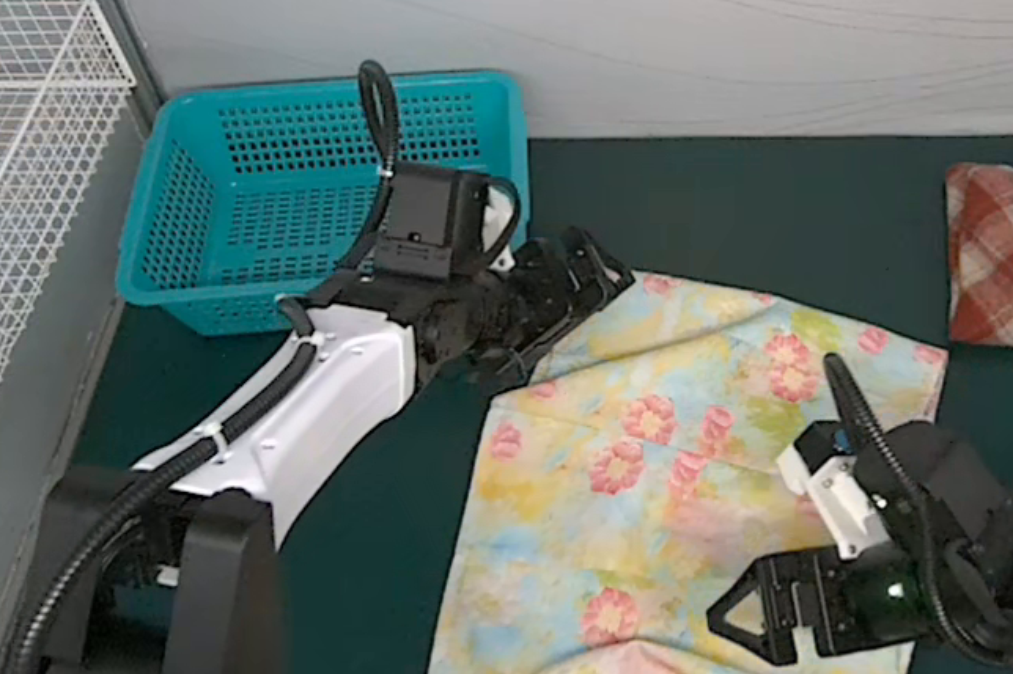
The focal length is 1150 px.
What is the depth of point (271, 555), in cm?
47.8
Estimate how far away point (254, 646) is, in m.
0.475
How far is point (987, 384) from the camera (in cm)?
104.7
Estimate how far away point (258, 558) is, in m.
0.469
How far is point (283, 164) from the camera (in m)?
1.188
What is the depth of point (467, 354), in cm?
77.7
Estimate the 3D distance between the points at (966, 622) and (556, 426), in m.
0.444
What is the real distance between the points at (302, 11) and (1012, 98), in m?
0.736
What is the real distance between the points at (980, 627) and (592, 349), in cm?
50.9
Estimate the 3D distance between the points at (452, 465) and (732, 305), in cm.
29.1
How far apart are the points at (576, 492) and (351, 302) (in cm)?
36.9
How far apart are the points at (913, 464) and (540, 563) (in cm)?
40.9
